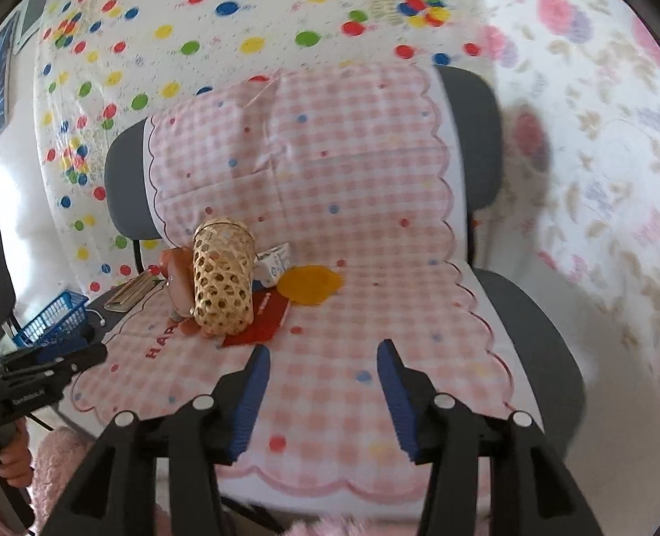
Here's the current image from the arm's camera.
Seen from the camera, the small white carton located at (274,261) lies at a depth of 16 inches.
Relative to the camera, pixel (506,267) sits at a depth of 26 inches.
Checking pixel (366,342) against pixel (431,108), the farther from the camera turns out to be pixel (431,108).
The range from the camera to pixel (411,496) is 6 inches.
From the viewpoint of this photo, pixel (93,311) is 16 inches away.
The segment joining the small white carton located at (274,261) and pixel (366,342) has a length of 7 inches.
